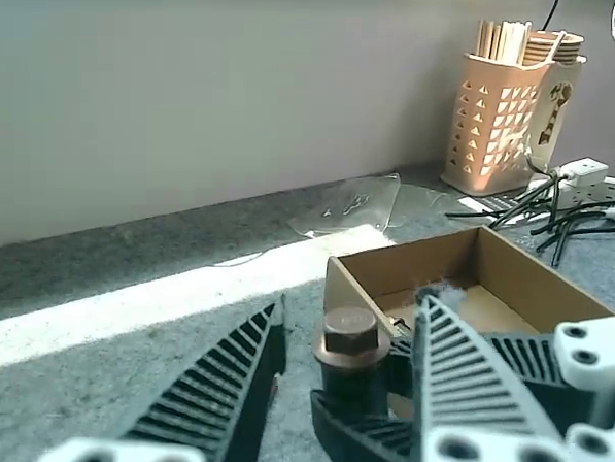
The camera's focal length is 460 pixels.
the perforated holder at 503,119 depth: 54.3 cm
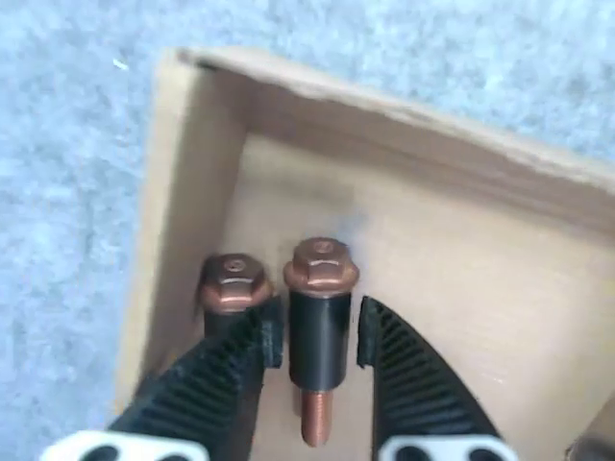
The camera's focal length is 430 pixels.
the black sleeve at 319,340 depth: 11.3 cm
